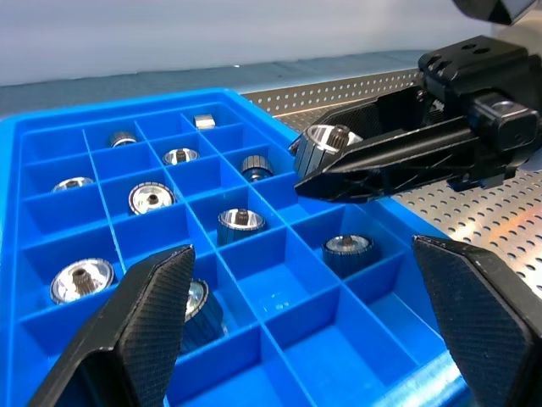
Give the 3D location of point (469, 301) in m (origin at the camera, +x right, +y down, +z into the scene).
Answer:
(0.045, 0.022, 0.075)

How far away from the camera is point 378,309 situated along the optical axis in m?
0.213

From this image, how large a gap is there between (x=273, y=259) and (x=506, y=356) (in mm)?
174

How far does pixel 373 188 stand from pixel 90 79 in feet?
1.844

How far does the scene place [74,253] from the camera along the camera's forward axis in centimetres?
20.9

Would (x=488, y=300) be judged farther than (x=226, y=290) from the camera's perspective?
No

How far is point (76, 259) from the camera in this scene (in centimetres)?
21.2

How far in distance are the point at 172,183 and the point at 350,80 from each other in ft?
1.397

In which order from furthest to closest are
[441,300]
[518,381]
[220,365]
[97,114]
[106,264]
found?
[97,114]
[106,264]
[220,365]
[441,300]
[518,381]

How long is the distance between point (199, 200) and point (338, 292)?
118 millimetres

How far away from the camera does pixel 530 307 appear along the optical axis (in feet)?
0.205

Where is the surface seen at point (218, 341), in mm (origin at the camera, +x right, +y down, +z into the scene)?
(-25, 65, 157)

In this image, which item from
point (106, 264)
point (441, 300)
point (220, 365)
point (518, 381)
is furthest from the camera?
point (106, 264)

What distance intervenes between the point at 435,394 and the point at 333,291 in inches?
2.80

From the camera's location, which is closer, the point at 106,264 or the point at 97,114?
the point at 106,264

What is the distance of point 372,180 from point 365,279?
8.7cm

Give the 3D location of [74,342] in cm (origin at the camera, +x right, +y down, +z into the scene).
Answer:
(-3.6, 2.5, 6.1)

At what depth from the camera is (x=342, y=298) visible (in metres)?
0.190

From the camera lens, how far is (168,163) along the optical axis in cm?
30.5

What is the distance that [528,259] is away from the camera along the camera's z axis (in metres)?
0.283

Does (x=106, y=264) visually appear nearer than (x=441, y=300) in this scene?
No

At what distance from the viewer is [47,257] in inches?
7.95

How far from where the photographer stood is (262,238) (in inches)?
8.56
